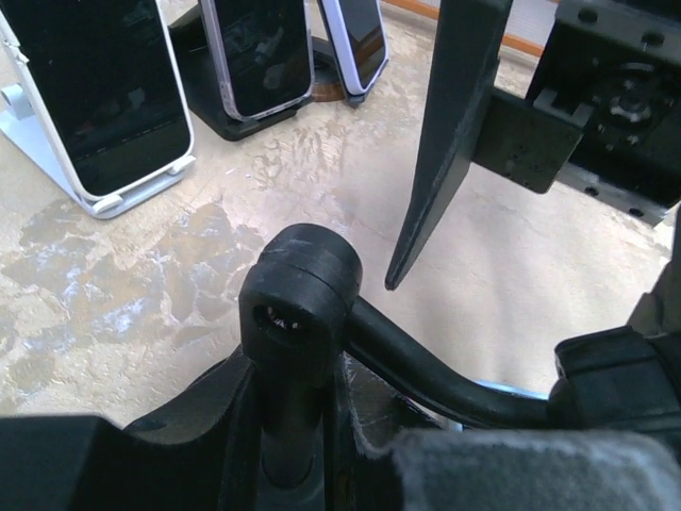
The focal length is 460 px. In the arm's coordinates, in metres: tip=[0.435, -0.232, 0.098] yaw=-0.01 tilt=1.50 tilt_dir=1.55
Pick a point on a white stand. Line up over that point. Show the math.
White stand: pixel (16, 121)
Going straight down, the gripper lands at: (282, 423)
Error right in the image ≈ -0.179 m
Error up in the image ≈ 0.168 m
Image right, in the arm's axes = (cos(yaw), sin(yaw)) = (cos(-0.01), sin(-0.01)) = (1.000, -0.010)
Image up, in the arm's axes = (-sin(yaw), cos(yaw)) = (0.010, 1.000)
Move = error right × image right + error up × image up = -0.179 × (1.000, -0.010) + 0.168 × (0.010, 1.000) = (-0.177, 0.170) m
Goal = tip + move = (0.435, -0.232) + (-0.177, 0.170) = (0.258, -0.062) m
Distance to move = √((-0.177)² + 0.170²) = 0.245 m
Lined up before moving (within 0.02 m)? 0.245 ≥ 0.02, so no
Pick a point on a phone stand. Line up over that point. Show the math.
Phone stand: pixel (185, 31)
Going straight down, the gripper lands at: (282, 423)
Error right in the image ≈ -0.094 m
Error up in the image ≈ 0.268 m
Image right, in the arm's axes = (cos(yaw), sin(yaw)) = (cos(-0.01), sin(-0.01)) = (1.000, -0.010)
Image up, in the arm's axes = (-sin(yaw), cos(yaw)) = (0.010, 1.000)
Move = error right × image right + error up × image up = -0.094 × (1.000, -0.010) + 0.268 × (0.010, 1.000) = (-0.091, 0.269) m
Goal = tip + move = (0.435, -0.232) + (-0.091, 0.269) = (0.344, 0.037) m
Distance to move = √((-0.091)² + 0.269²) = 0.284 m
Lined up before moving (within 0.02 m)? 0.284 ≥ 0.02, so no
